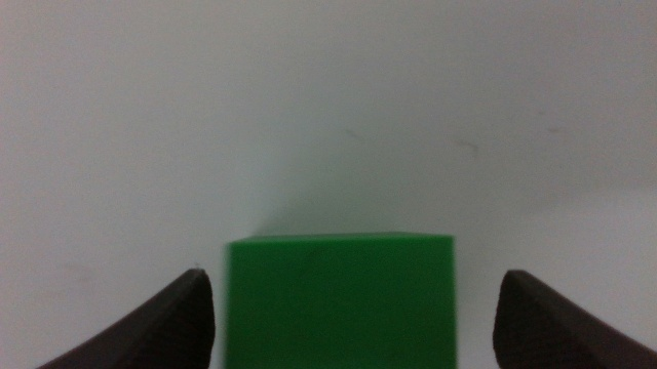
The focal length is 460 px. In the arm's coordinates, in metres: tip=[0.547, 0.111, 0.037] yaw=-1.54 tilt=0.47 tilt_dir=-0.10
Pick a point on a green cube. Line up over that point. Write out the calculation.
Green cube: at (341, 300)
Spot straight below the gripper: (354, 307)
Error right in the image: about -0.005 m
Error up in the image: about 0.003 m
Image right, in the arm's axes = (cos(yaw), sin(yaw)) = (cos(-1.54), sin(-1.54)) = (0.031, -1.000)
Image up, in the arm's axes = (-sin(yaw), cos(yaw)) = (1.000, 0.031)
Move = error right * image right + error up * image up = -0.005 * (0.031, -1.000) + 0.003 * (1.000, 0.031) = (0.003, 0.005) m
Goal = tip + move = (0.547, 0.111) + (0.003, 0.005) = (0.550, 0.116) m
Distance to move = sqrt(0.003^2 + 0.005^2) = 0.006 m
Lined up already (within 0.02 m)? 0.006 < 0.02, so yes
